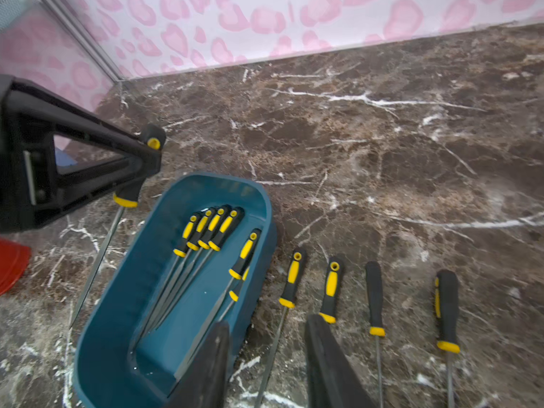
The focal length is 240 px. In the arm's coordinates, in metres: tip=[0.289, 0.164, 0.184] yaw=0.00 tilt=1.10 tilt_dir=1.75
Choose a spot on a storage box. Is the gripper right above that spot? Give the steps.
Storage box: at (140, 276)
Going straight down, the gripper lands at: (321, 361)
Error right in the picture ≈ -0.209 m
Error up in the picture ≈ 0.084 m
Picture right, in the arm's axes = (cos(yaw), sin(yaw)) = (cos(0.00), sin(0.00)) = (1.000, 0.000)
Picture up, in the arm's axes = (-sin(yaw), cos(yaw)) = (0.000, 1.000)
Move = error right × picture right + error up × picture up = -0.209 × (1.000, 0.000) + 0.084 × (0.000, 1.000) = (-0.209, 0.084) m
Goal = tip + move = (0.289, 0.164) + (-0.209, 0.084) = (0.080, 0.248) m
Length of the move = √((-0.209)² + 0.084²) = 0.225 m
Lined up (within 0.02 m)? 0.225 ≥ 0.02, so no
